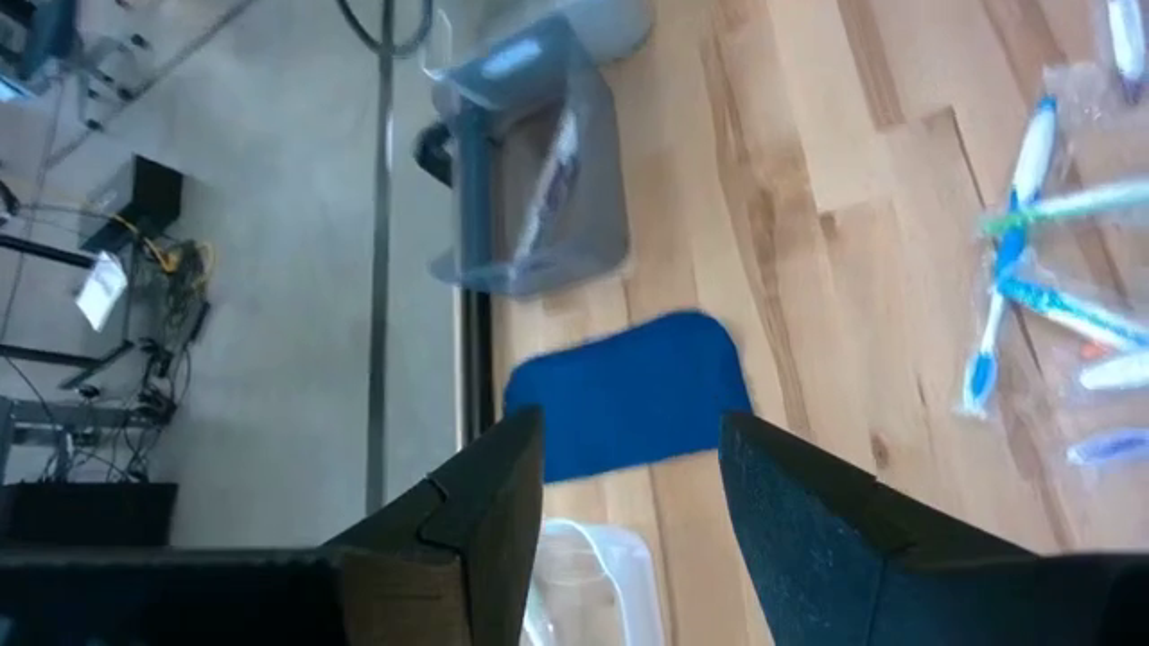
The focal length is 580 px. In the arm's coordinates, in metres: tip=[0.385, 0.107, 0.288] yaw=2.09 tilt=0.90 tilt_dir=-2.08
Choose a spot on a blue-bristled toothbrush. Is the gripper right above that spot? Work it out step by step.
Blue-bristled toothbrush: at (1034, 155)
Where the gripper would land: (866, 517)
Gap right in the image ≈ 0.120 m
Gap up in the image ≈ 0.184 m
Image right, in the arm's axes = (cos(yaw), sin(yaw)) = (cos(2.09), sin(2.09)) = (-0.496, 0.868)
Image up, in the arm's axes = (-sin(yaw), cos(yaw)) = (-0.868, -0.496)
Move = gap right · image right + gap up · image up = 0.120 · (-0.496, 0.868) + 0.184 · (-0.868, -0.496) = (-0.219, 0.013) m
New position = tip + move = (0.385, 0.107) + (-0.219, 0.013) = (0.166, 0.120) m
Distance to move = √((-0.219)² + 0.013²) = 0.219 m
Lined up (within 0.02 m)? 0.219 ≥ 0.02, so no
